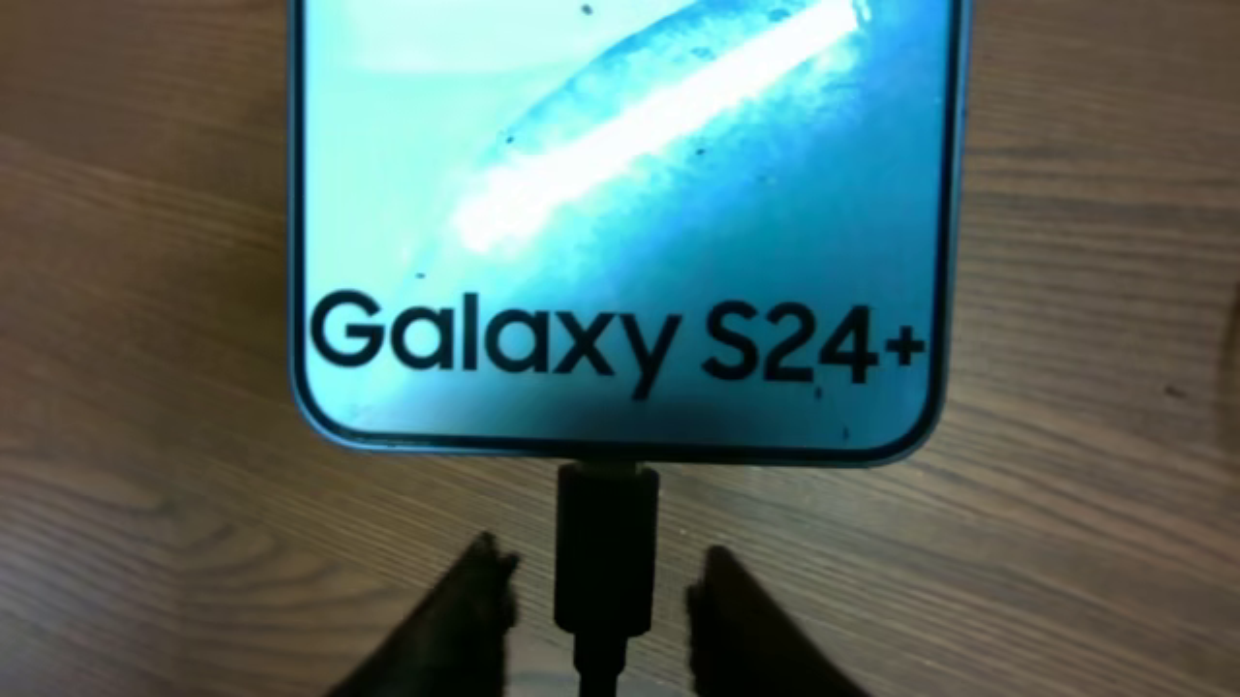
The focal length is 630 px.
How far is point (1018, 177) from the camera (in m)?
0.289
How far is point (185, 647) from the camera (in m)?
0.306
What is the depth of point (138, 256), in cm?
35.3
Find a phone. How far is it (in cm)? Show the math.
Position in the image: (626, 186)
Edges: (289, 233), (954, 233)
Size in the image = 954 - 289 = 665 px
Physical size: about 7.6 cm
Depth = focal length * physical size / size in the image = 630 * 7.6 / 665 = 7.2 cm
